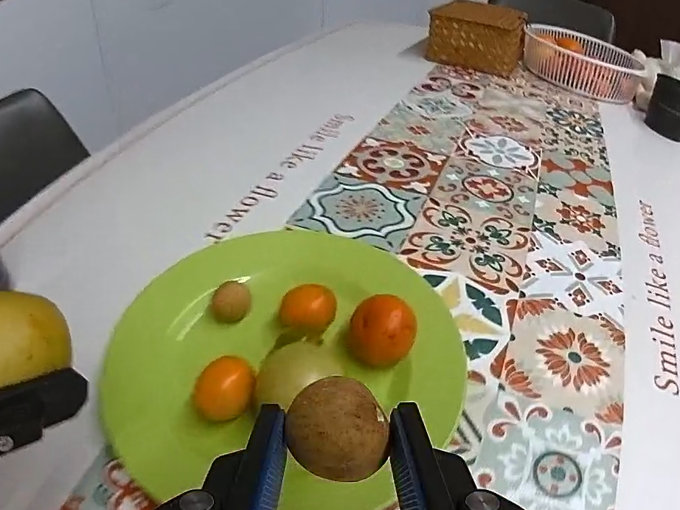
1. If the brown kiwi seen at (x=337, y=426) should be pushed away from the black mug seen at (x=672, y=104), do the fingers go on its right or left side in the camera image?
right
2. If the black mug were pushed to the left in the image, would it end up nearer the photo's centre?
yes
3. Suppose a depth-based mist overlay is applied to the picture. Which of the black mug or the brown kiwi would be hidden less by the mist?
the brown kiwi
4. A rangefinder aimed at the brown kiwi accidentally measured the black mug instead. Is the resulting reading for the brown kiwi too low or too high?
too high
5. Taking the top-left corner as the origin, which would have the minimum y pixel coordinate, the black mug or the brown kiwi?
the black mug
